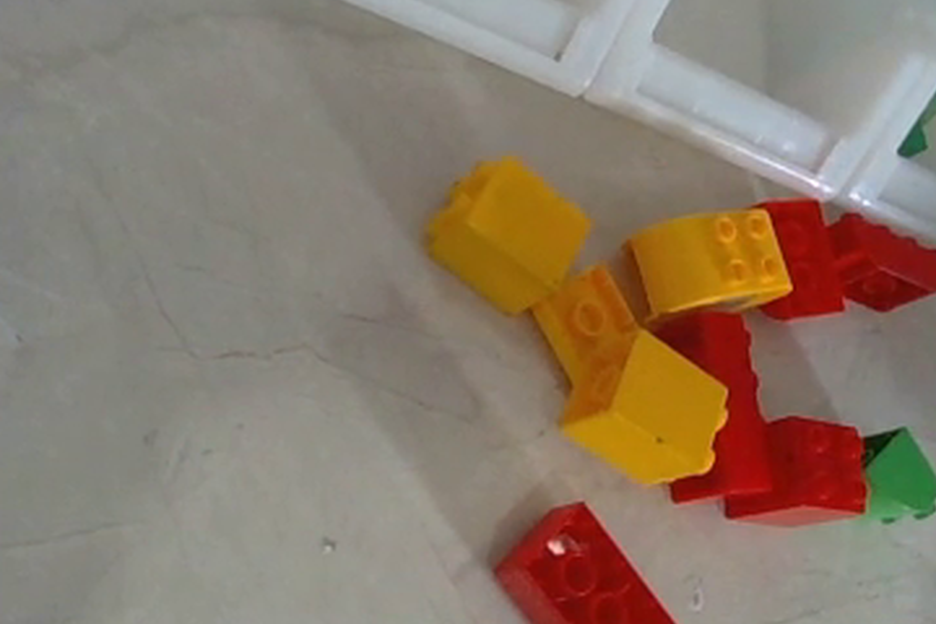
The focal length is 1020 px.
<question>how wide the yellow brick near (505, 232) is, in cm?</question>
<answer>4.6 cm</answer>
<question>How far is the red lego near (568, 573) from where the picture was taken, in cm?</question>
<answer>31.7 cm</answer>
<question>Please determine how far apart the red lego near (568, 573) and the yellow brick near (505, 232) are. [cm]</question>
<answer>10.9 cm</answer>
